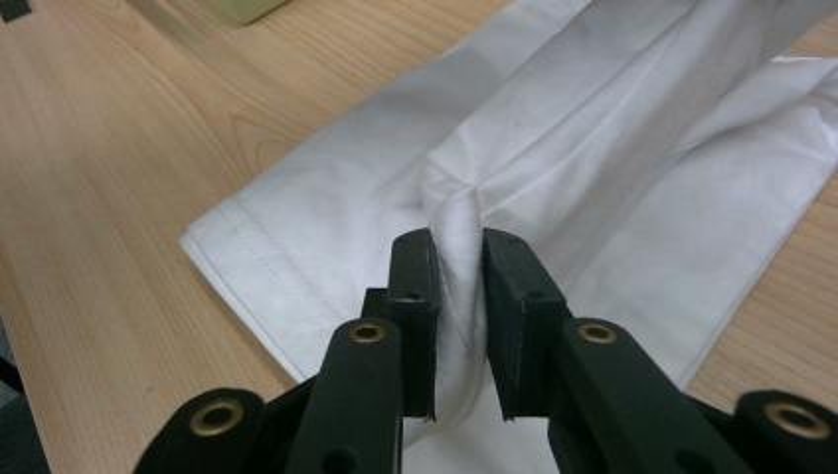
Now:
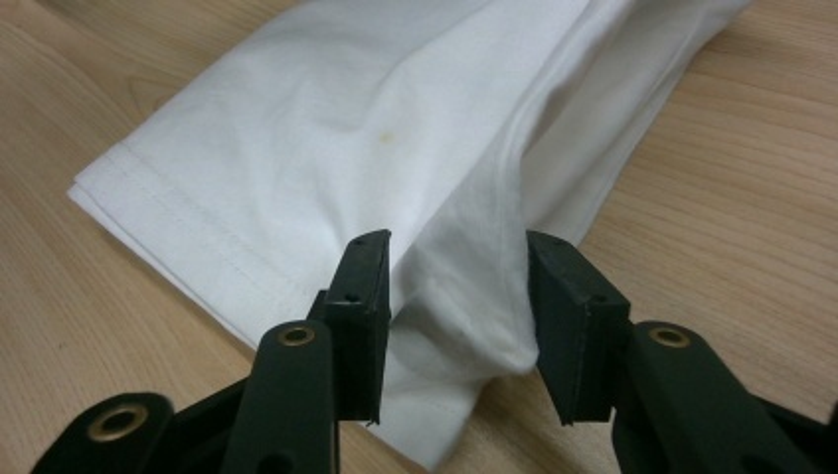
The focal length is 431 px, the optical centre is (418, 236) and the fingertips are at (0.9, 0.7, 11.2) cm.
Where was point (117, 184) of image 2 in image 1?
[227, 240]
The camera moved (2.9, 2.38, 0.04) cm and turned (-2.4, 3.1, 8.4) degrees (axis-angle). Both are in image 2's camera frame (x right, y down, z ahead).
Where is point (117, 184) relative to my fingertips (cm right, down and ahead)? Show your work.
In image 1: (227, 240)
Lens distortion: small
Corrected for the turn = (227, 240) rotated by (2.4, -3.1, -8.4) degrees = (200, 252)
Disparity in x = 200 - 117 = 83 px
Pixels from centre = 200 - 418 = -218 px
Depth = (focal length × move right - pixels from centre × move ahead) / disparity = (431 × 2.9 - (-218) × 0.04) / 83 = (1249.9 - (-8.72)) / 83 = 1258.62 / 83 = 15.2 cm
Right of the camera = (x - centre x) × depth / focal length = (117 - 418) × 15.2 / 431 = -10.6 cm
Down from the camera = (y - centre y) × depth / focal length = (184 - 236) × 15.2 / 431 = -1.8 cm
From the fingertips = (right, down, depth) - fingertips = (-10.6, -1.8, 15.2) - (0.9, 0.7, 11.2) = (-11.5, -2.5, 4.0) cm
Is that point where the fingertips would close? no
